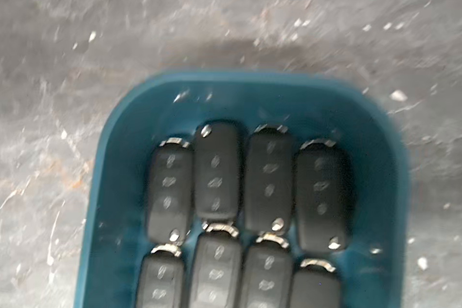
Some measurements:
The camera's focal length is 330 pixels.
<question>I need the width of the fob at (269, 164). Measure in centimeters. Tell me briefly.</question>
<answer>Maybe 3.1 cm.</answer>
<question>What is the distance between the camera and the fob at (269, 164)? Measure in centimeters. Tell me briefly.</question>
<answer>Its depth is about 21.6 cm.</answer>
